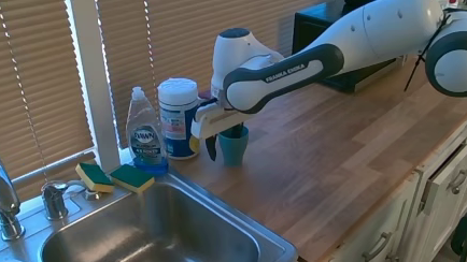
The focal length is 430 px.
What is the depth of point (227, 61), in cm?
95.3
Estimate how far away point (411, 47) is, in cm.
74.5
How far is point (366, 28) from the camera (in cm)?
75.3
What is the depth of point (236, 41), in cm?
92.9
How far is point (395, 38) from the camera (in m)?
0.73
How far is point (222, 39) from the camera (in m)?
0.94
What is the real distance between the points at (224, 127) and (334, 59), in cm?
37.4
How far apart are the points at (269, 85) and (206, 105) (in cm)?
21.4
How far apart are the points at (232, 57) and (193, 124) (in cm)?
19.2
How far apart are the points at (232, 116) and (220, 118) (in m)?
0.04
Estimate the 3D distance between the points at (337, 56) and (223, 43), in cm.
26.8
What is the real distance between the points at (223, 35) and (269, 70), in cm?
16.8
